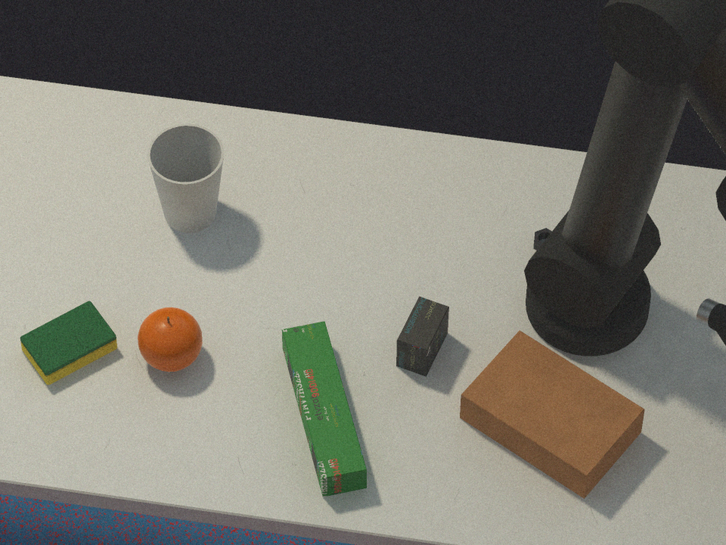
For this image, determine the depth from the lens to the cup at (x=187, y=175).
3.49 m
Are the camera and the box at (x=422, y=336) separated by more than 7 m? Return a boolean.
False
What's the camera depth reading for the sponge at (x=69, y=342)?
3.36 m
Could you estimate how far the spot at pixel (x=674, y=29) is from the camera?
2.86 m
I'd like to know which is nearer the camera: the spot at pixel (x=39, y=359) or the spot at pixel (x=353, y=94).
The spot at pixel (x=39, y=359)
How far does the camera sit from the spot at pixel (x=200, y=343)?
3.34 m
